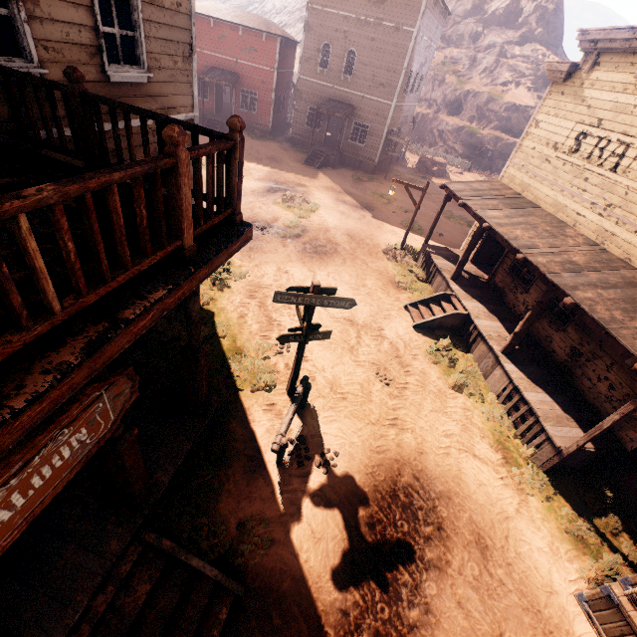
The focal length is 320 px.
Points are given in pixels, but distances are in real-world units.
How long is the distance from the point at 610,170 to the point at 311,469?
11.2m

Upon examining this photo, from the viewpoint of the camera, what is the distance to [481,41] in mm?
47375

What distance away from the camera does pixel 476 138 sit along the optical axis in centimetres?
3638

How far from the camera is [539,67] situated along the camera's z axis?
43781 millimetres

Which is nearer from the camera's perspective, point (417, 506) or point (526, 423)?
point (417, 506)

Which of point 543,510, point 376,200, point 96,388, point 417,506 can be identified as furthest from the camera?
point 376,200

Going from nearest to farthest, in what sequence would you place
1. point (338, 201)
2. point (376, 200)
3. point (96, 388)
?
point (96, 388)
point (338, 201)
point (376, 200)

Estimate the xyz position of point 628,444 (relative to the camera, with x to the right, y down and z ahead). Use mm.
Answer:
(7449, 3025, 7652)

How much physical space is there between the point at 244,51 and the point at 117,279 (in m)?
30.0

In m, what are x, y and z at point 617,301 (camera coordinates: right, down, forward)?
(6.52, -0.38, 6.95)

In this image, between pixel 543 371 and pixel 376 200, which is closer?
pixel 543 371

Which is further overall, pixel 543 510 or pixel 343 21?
pixel 343 21

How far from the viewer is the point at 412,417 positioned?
8.34 metres

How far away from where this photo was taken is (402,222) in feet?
63.5

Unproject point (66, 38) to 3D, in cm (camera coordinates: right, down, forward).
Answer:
(-339, -377, 429)

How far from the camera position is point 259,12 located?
6731cm

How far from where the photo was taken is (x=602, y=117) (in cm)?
923

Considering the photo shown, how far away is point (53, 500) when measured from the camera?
4.61 m

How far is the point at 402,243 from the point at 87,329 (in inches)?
614

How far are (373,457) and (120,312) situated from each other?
21.1 feet

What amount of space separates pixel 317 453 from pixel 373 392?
8.09 feet

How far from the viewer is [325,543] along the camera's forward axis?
5.77m

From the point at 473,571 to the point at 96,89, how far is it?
10.4 meters
